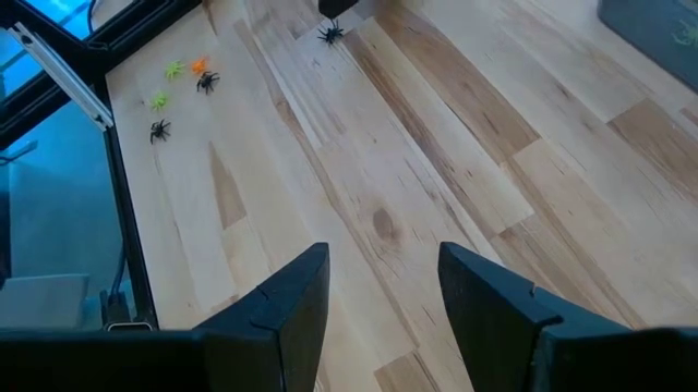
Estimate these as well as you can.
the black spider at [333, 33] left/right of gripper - Left.
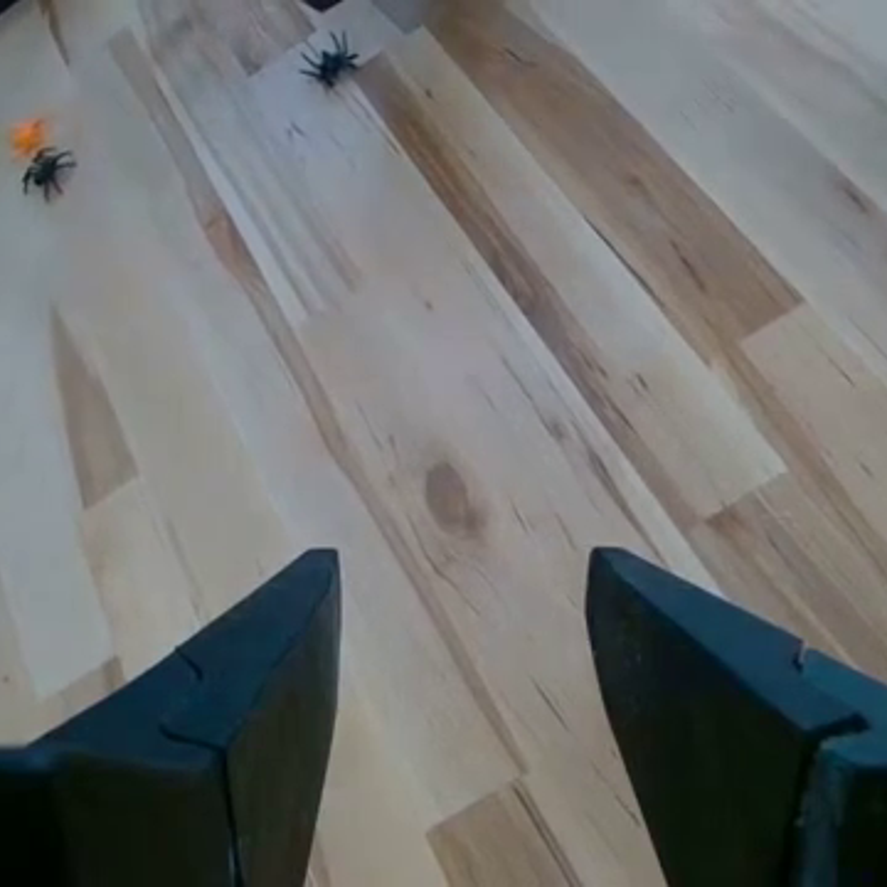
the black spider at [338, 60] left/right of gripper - Left.
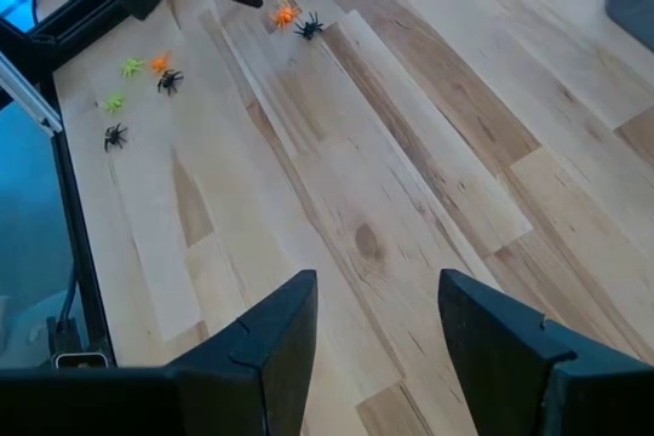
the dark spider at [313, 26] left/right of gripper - Left.
